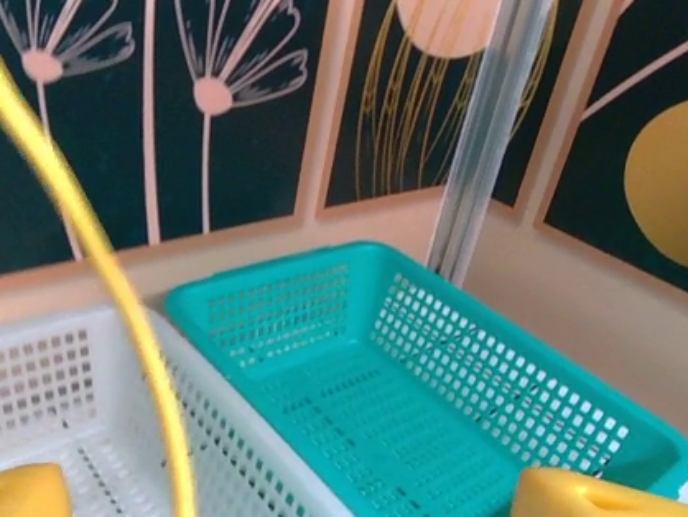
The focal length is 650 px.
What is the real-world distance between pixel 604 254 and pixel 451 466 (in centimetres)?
33.7

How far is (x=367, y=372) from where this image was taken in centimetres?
65.3

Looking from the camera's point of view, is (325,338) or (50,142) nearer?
(50,142)

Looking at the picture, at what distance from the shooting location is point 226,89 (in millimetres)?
555

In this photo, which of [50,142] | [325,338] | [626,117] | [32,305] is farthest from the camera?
[626,117]

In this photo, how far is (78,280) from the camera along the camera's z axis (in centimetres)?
54.0

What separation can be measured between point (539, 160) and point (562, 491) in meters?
0.76

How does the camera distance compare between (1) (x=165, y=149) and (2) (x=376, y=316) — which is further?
(2) (x=376, y=316)

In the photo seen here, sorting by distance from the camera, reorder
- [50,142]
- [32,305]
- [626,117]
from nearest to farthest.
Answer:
[50,142], [32,305], [626,117]

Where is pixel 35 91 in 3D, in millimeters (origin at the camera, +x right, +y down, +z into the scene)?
(-220, -119, 444)

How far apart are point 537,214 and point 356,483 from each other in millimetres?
433

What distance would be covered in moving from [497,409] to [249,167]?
31.6cm

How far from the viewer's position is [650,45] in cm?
68.5

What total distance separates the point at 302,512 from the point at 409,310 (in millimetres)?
300

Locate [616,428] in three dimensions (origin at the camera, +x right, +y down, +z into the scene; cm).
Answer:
(20.9, 13.2, 52.1)

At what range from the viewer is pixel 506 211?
2.772 ft

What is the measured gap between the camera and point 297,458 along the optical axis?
39.8 centimetres

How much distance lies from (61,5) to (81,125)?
8.8cm

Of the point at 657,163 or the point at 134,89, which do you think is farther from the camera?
the point at 657,163

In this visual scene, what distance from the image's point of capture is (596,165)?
0.75m

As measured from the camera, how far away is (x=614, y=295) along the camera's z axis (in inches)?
30.06

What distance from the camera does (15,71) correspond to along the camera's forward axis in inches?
16.86

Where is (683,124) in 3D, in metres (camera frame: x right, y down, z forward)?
(0.337, -0.133, 0.680)
